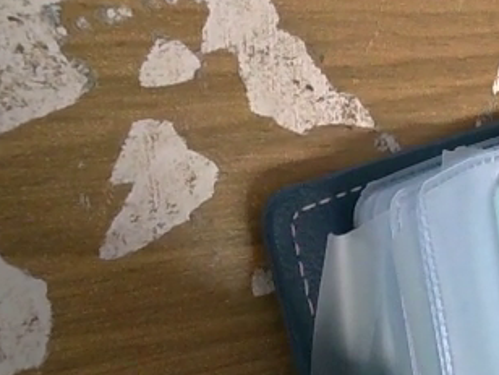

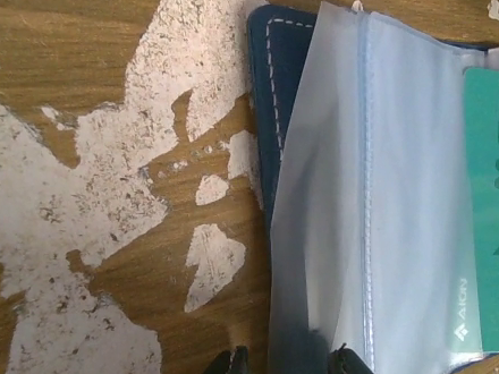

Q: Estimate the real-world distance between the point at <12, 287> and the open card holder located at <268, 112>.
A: 5.9 cm
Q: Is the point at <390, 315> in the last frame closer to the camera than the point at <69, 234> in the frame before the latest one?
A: no
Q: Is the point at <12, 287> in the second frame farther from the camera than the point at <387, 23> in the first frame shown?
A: no
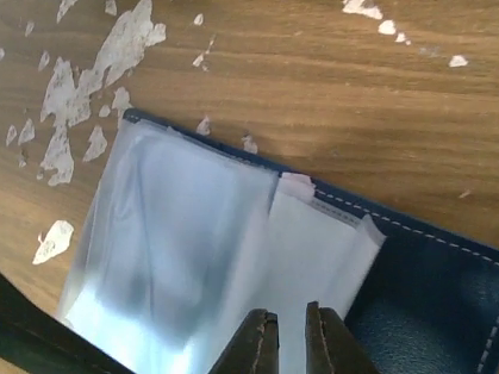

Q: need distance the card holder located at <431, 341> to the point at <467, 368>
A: 1.0 cm
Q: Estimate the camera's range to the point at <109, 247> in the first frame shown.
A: 8.3 cm
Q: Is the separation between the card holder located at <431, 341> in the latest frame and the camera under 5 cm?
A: no
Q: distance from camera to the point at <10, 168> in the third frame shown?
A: 26.2 cm
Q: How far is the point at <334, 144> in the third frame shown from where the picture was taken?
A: 13.7 cm
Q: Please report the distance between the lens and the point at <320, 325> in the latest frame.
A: 8.4 cm
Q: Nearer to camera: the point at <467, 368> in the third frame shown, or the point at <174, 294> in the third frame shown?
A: the point at <467, 368> in the third frame shown
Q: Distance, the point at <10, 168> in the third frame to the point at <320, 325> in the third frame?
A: 23.0 cm
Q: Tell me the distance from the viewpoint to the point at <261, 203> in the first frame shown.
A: 9.1 cm
